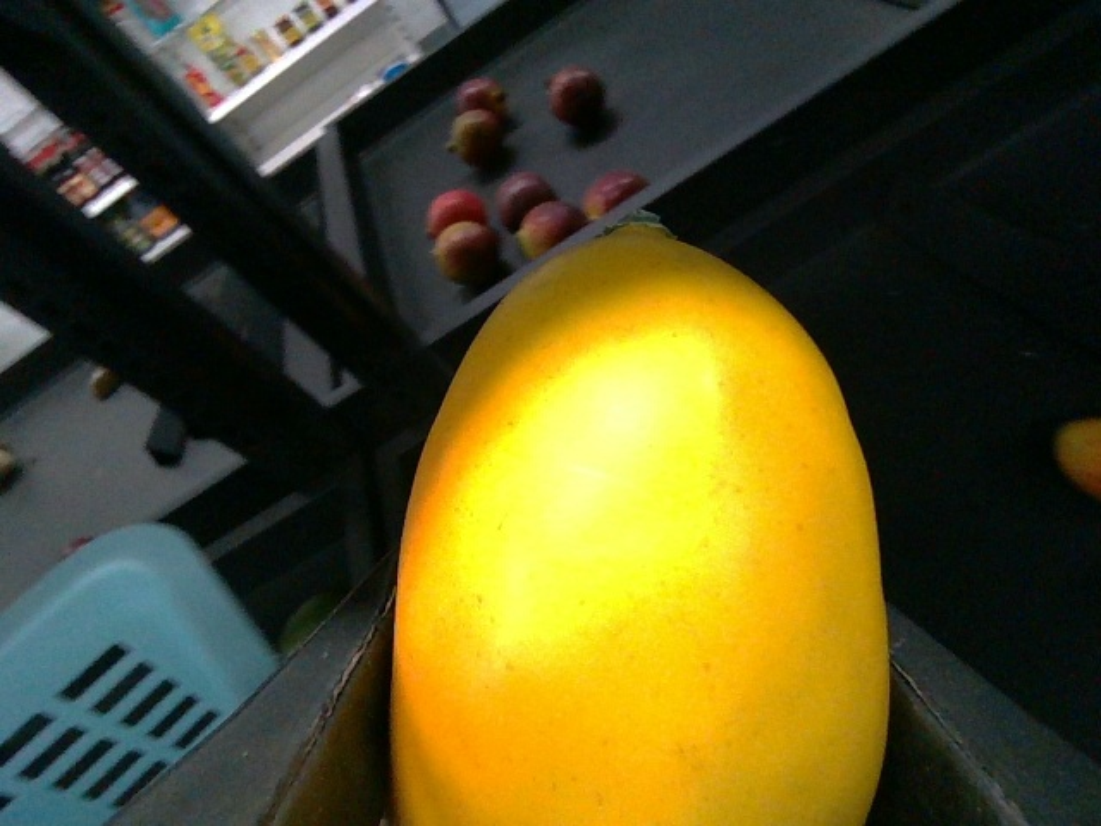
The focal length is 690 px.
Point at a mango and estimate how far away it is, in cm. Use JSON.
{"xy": [637, 517], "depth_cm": 6.2}
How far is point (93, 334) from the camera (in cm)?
57.0
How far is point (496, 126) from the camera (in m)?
1.040
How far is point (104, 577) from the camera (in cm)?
23.5
